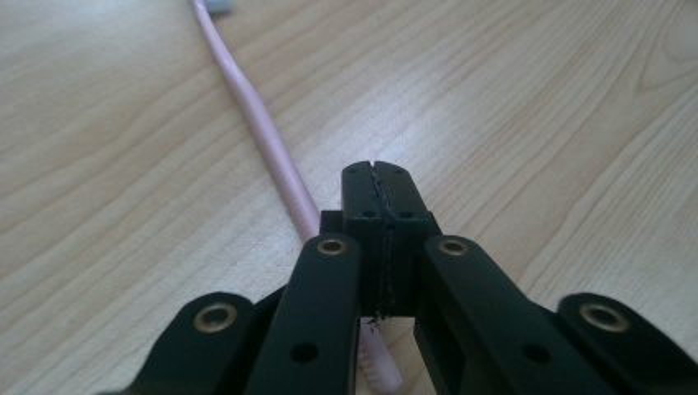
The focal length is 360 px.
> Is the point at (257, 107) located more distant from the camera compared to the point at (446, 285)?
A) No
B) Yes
B
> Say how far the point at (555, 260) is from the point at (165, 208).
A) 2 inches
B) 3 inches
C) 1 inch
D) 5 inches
D
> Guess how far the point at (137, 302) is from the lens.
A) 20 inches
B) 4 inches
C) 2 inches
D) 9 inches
B
